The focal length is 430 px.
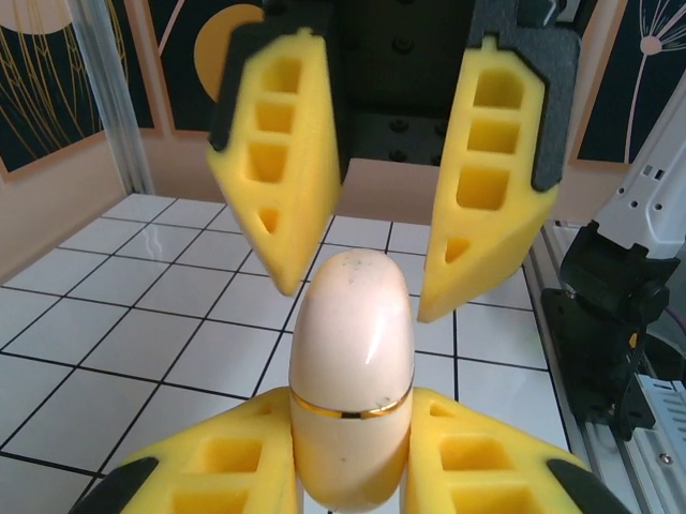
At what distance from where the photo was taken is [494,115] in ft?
0.316

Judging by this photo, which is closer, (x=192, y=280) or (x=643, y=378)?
(x=643, y=378)

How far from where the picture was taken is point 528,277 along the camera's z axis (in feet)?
1.947

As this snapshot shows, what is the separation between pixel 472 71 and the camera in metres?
0.099

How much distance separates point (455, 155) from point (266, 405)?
0.067 meters

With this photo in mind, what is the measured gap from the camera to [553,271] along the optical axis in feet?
1.989

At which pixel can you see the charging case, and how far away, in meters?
[352,376], 0.066 meters

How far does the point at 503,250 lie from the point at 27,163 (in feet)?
2.479

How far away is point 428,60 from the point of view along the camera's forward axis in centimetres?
13.0

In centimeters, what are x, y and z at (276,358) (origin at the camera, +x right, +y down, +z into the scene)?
(-7.2, 10.9, 46.7)

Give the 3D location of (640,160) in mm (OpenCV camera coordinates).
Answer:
(259, -86, 363)

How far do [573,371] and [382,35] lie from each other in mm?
435

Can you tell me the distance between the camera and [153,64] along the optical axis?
28.70 inches

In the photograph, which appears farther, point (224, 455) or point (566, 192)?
point (566, 192)

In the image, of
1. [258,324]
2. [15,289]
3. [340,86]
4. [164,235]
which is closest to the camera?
[340,86]

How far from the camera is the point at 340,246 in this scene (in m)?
0.656

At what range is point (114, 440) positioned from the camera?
0.383 meters
